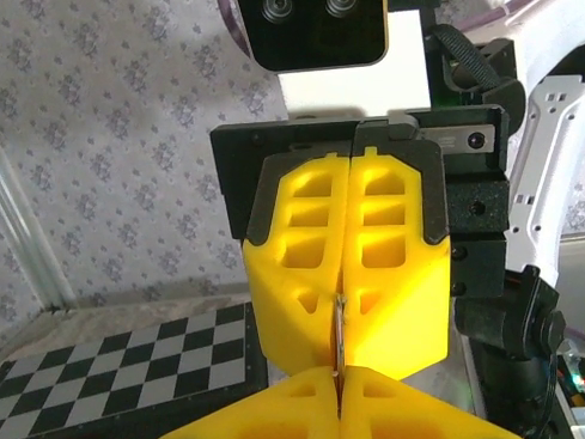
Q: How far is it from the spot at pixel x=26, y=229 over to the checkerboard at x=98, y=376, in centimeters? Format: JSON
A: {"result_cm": 41.1}
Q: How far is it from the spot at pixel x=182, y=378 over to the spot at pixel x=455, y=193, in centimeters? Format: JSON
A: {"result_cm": 47.3}
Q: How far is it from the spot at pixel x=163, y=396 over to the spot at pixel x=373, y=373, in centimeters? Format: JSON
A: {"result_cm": 50.1}
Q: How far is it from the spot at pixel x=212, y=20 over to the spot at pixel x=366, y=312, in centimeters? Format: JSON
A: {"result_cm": 67.2}
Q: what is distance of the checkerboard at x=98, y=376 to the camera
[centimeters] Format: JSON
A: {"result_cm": 59.2}
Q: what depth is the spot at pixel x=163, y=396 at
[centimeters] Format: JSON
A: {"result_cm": 52.9}
